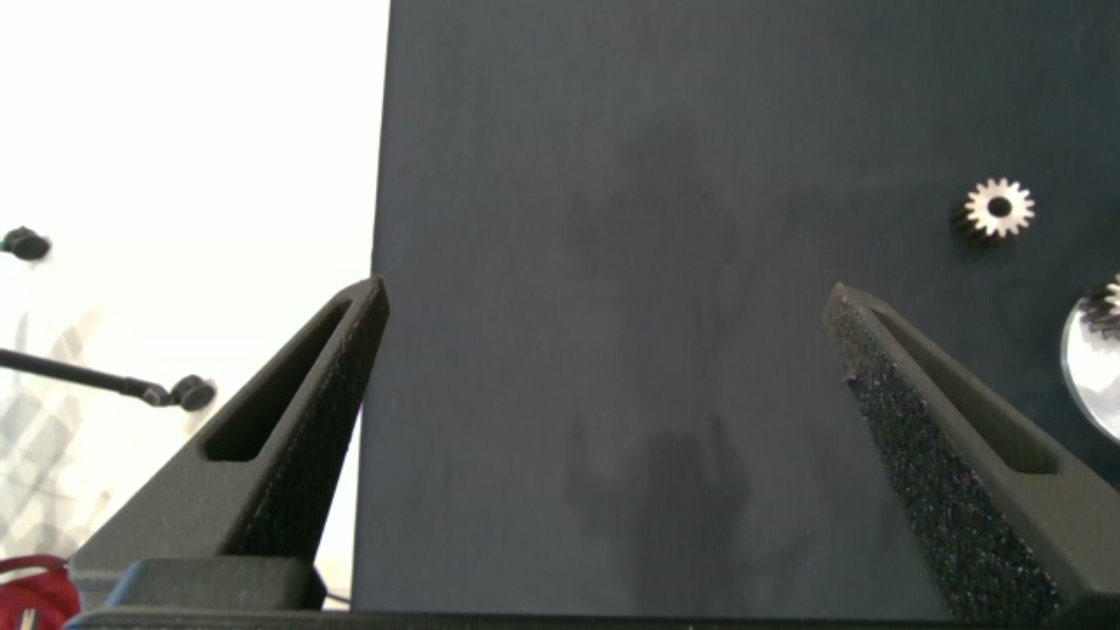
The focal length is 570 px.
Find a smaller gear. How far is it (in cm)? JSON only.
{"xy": [998, 212], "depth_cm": 39.9}
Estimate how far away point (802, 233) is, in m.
0.439
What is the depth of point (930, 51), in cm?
44.3
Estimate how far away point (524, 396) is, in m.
0.461
